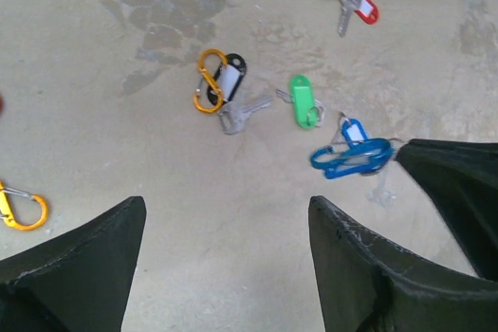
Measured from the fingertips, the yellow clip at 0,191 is 0.159 m away.
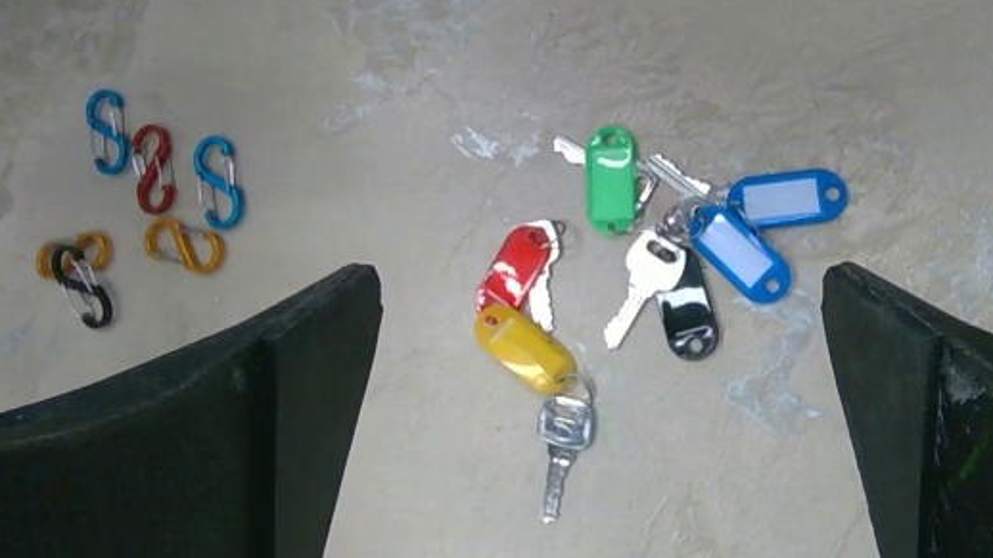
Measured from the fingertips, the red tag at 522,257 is 0.194 m away.
